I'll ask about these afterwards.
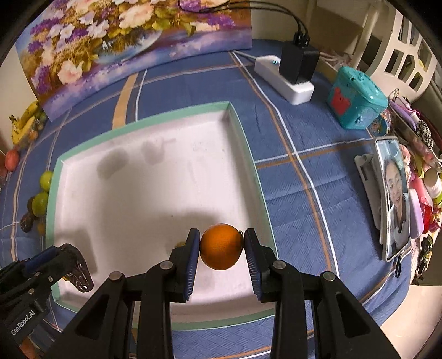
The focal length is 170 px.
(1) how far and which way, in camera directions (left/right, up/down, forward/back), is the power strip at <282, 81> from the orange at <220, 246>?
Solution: 9.5 centimetres to the right; 20.5 centimetres up; 9.9 centimetres forward
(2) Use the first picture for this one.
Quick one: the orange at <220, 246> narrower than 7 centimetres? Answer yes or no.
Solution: yes
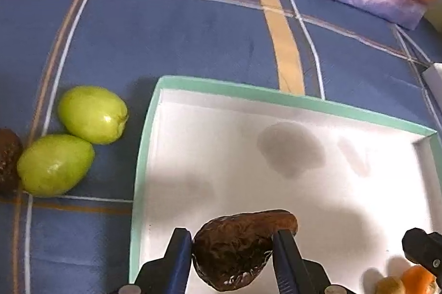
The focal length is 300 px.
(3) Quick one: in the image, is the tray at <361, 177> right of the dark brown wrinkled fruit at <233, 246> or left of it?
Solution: right
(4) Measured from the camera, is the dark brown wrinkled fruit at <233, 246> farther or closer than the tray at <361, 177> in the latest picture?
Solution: closer
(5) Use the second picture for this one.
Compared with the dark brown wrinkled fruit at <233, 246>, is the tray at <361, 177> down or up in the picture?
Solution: up
